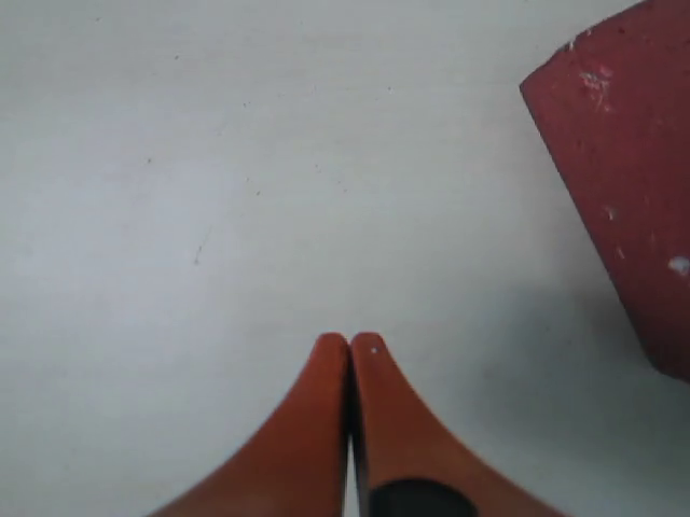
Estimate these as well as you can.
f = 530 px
**Question:** please estimate depth for the point at <245, 53>
**Answer:** Looking through the camera, the point at <245, 53> is about 21 cm away.

**Question:** please estimate depth for the point at <656, 242>
**Answer:** Looking through the camera, the point at <656, 242> is about 16 cm away.

**Question:** please estimate depth for the point at <625, 315>
**Answer:** Looking through the camera, the point at <625, 315> is about 21 cm away.

